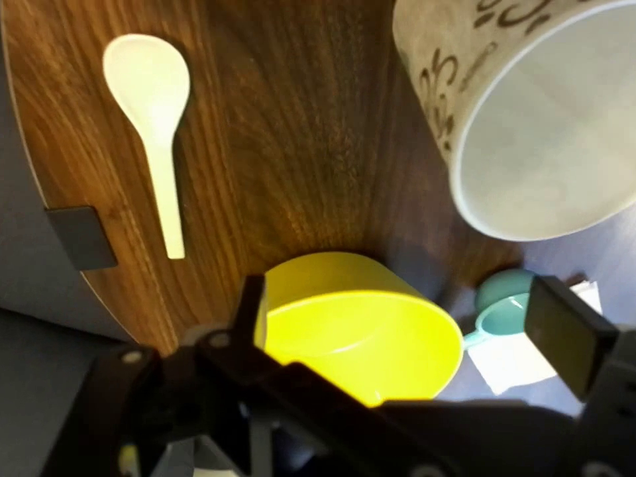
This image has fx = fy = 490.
(1) Find the depth of the spot at [458, 311]. Give it in inches.
Solution: The depth is 16.2 in.
(2) How much more distant from the viewpoint is the spot at [303, 195] than the spot at [156, 61], in inches?
Solution: It's 3.1 in deeper.
(3) From where the camera is, is the spot at [531, 354] the more distant one compared to the spot at [381, 207]? Write 1 for yes and 0 for no.
Solution: 1
(4) Camera distance of the spot at [2, 261], in inches?
Solution: Maybe 42.2 in.
(5) What is the direct line distance between the spot at [381, 207] and the spot at [490, 322], in inches?
Solution: About 6.0 in, straight-line.
(6) is the camera less than 32 in away from the spot at [490, 322]
Write 1 for yes and 0 for no.
Solution: 1
